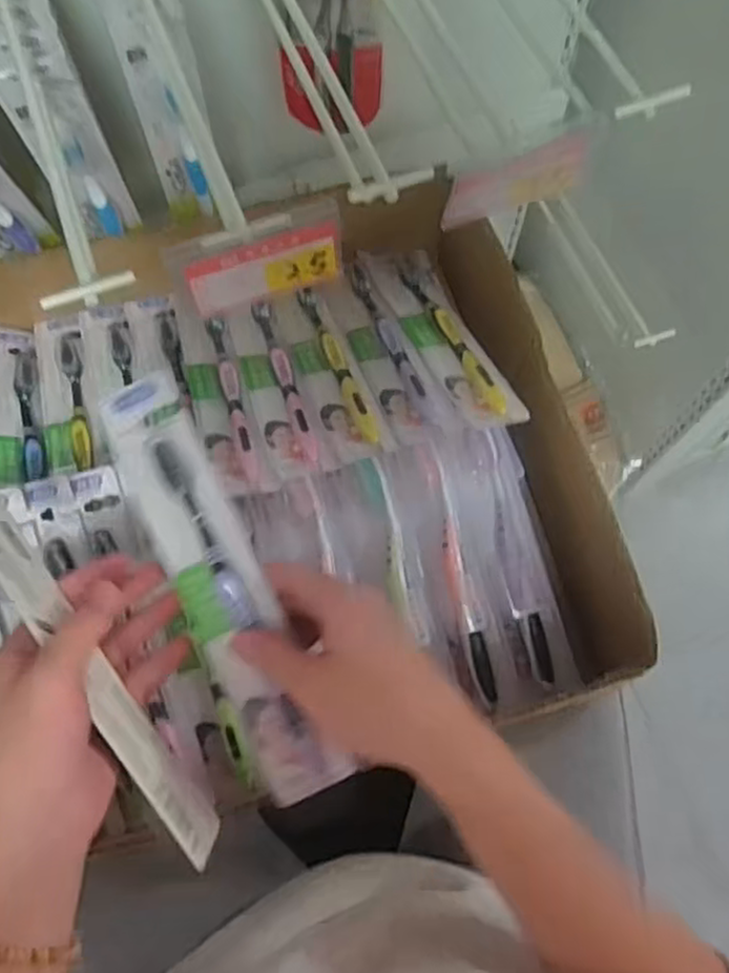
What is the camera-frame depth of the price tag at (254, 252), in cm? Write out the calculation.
Opposite edges: (179, 283), (341, 232)
True span parallel to the image plane ≈ 7.6 cm
Apparent span = sqrt((341 - 179)^2 + (283 - 232)^2) = 170 px
Focal length ≈ 770 px
Distance = focal length * true span / apparent span = 770 * 7.6 / 170 = 34.4 cm
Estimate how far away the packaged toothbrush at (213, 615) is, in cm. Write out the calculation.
Opposite edges: (123, 388), (317, 792)
True span parallel to the image plane ≈ 23.1 cm
Apparent span = sqrt((317 - 123)^2 + (792 - 388)^2) = 448 px
Distance = focal length * true span / apparent span = 770 * 23.1 / 448 = 39.7 cm
